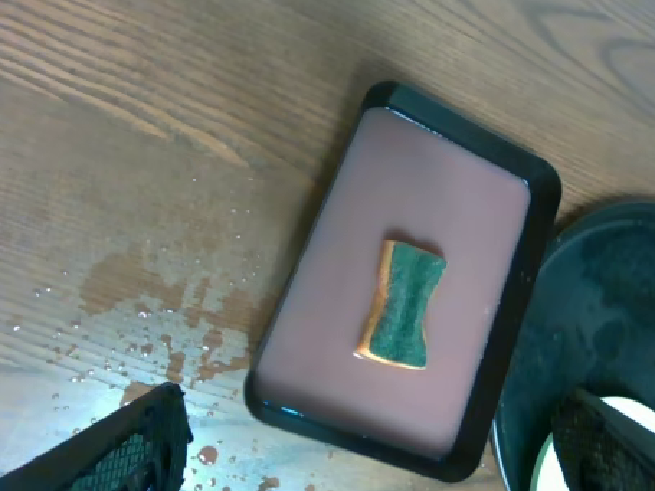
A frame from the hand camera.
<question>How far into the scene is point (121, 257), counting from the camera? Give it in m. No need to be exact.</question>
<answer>0.35 m</answer>
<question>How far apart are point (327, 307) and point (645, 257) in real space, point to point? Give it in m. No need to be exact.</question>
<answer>0.32 m</answer>
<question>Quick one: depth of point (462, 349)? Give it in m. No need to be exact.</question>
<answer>0.38 m</answer>
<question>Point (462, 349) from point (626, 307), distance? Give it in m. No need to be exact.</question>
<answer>0.18 m</answer>
